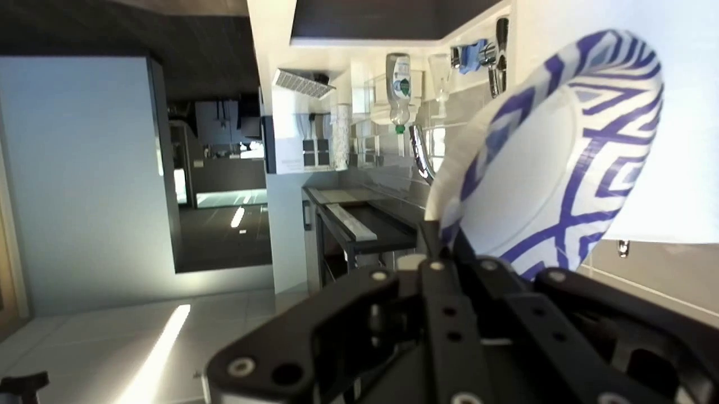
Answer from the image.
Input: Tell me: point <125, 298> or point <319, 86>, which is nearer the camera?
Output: point <319, 86>
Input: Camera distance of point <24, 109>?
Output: 13.5 feet
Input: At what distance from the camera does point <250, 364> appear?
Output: 0.3 feet
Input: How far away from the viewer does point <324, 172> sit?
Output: 11.7 feet
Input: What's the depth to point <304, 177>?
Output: 11.6 feet
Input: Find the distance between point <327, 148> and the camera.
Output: 10.9 feet
